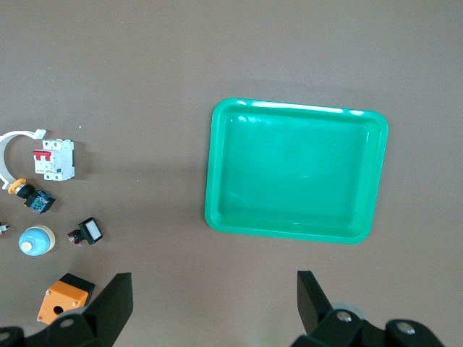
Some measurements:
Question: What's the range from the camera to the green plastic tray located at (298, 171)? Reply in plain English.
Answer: It's about 0.567 m away.

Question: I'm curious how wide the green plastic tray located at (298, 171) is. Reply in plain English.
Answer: Looks like 0.333 m.

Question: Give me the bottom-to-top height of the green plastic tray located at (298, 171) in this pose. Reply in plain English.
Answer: I'd say 0.027 m.

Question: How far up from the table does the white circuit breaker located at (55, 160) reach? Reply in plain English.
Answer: It's 0.070 m tall.

